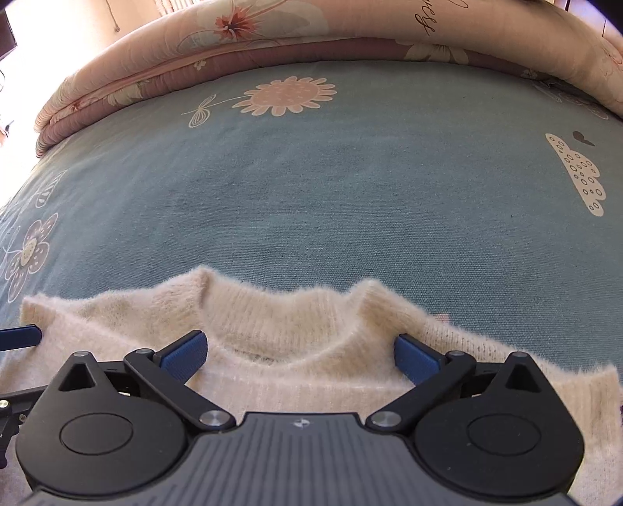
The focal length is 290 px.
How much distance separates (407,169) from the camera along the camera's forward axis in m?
0.227

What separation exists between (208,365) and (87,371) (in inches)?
2.63

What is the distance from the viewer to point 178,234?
0.234 m

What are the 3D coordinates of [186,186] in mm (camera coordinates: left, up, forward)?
(117, 82, 270)

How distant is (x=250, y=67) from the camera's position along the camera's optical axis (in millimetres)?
474

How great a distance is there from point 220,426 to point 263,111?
1.222 feet

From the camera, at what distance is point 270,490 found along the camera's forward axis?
0.126ft

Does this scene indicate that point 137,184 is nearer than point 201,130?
Yes

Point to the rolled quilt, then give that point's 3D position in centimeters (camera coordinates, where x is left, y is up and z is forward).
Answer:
(273, 43), at (5.3, 41.7, 41.9)

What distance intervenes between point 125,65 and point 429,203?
2.391ft

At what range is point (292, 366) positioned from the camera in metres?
0.134

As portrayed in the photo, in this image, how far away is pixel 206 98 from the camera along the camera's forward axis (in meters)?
0.430

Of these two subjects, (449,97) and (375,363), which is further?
(449,97)

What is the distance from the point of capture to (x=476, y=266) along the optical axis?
0.163 m

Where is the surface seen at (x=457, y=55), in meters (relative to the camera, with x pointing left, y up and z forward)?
(-0.280, 0.381, 0.358)

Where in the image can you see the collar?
[284,308]

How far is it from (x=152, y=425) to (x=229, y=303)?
0.124 meters

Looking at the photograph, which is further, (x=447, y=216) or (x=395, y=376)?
(x=447, y=216)

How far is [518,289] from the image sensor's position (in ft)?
0.482
